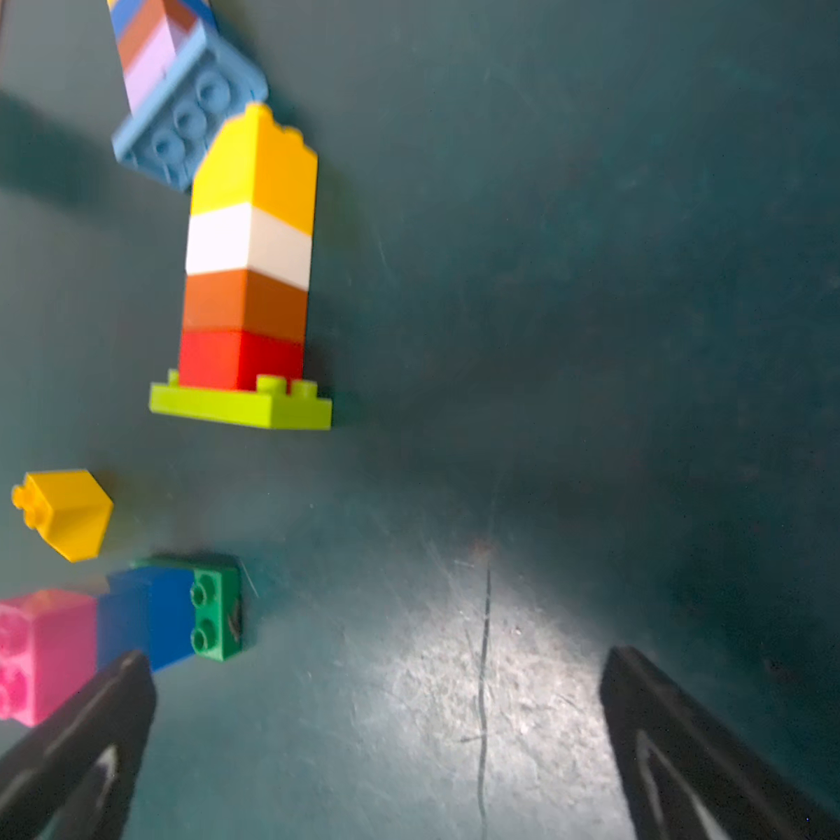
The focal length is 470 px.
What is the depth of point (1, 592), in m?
0.309
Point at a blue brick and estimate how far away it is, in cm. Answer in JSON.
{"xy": [213, 80], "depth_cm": 19.1}
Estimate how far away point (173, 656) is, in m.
0.182
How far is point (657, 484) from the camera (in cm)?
11.8
